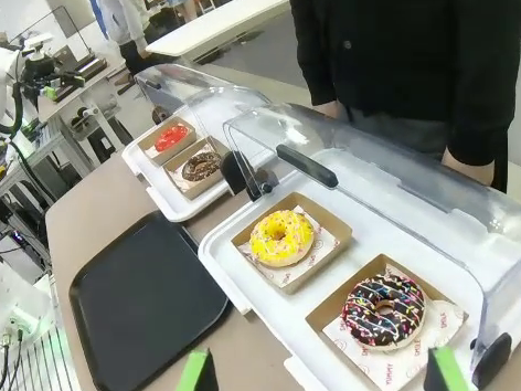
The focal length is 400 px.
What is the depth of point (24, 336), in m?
0.84
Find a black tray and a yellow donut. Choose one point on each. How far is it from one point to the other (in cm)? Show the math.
Black tray: at (146, 298), depth: about 65.8 cm
Yellow donut: at (284, 236), depth: about 58.1 cm
Difference in the image plane: about 26.5 cm
Depth difference = 65.8 - 58.1 = 7.7 cm
Straight-line distance = sqrt(difference in the image plane^2 + depth difference^2) = sqrt(26.5^2 + 7.7^2) = 27.6 cm
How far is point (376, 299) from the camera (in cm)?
43.7
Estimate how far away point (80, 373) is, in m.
0.58
